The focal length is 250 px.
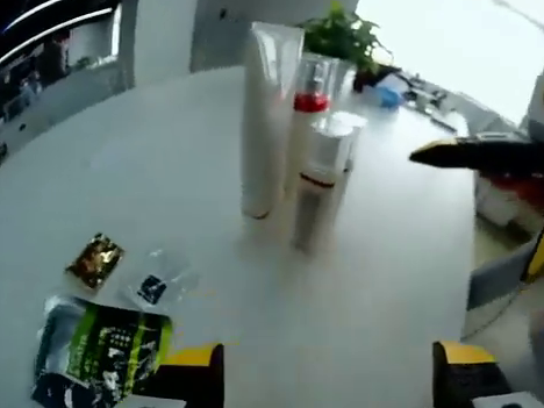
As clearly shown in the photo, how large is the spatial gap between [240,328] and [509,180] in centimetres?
27.3

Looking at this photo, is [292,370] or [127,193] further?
[127,193]

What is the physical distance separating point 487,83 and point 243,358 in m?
2.375

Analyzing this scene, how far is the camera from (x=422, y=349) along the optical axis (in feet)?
0.492

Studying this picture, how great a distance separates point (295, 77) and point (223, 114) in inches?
15.11

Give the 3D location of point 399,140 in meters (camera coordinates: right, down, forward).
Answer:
(0.290, -0.161, 0.514)

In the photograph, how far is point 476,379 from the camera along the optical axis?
47mm

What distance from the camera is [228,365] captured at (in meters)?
0.145

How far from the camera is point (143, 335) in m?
0.154

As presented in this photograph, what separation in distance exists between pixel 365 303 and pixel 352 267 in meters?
0.040

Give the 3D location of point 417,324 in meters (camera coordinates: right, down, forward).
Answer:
(0.125, 0.104, 0.169)

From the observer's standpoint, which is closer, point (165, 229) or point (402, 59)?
point (165, 229)

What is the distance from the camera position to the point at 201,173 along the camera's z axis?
0.327 m

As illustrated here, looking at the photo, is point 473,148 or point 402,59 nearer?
point 473,148

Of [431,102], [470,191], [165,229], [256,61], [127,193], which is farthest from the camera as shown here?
[431,102]

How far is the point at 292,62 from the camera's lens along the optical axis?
6.21 inches

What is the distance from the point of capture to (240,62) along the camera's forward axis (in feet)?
8.388

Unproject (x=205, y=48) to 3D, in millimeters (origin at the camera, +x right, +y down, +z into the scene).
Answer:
(-938, -1987, 2613)

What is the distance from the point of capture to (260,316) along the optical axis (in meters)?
0.177

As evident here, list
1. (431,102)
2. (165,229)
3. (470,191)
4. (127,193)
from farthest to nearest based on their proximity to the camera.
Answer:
(431,102), (470,191), (127,193), (165,229)

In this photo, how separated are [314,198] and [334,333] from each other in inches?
4.18

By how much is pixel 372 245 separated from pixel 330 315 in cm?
9.9

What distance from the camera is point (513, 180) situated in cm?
14.5
